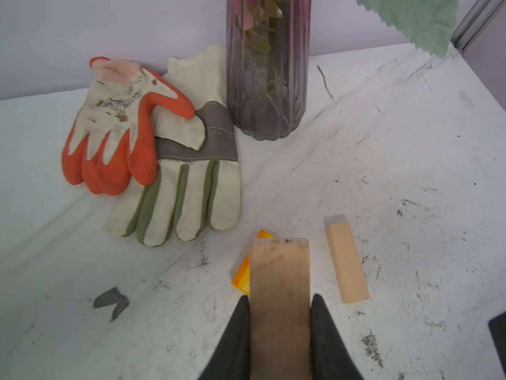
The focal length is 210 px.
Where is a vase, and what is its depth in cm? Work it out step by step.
Pixel: (267, 82)
Endpoints: (225, 69), (306, 70)
Span in pixels = √((306 − 225)² + (70 − 69)²) = 81 px
Real span ≈ 8.5 cm
Distance from the camera = focal length × real span ÷ span in pixels = 210 × 8.5 ÷ 81 = 22.0 cm
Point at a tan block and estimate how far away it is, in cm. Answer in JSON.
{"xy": [279, 262], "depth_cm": 8.4}
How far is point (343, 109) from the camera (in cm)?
32.2
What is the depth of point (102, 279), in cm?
21.3
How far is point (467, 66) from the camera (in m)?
0.382
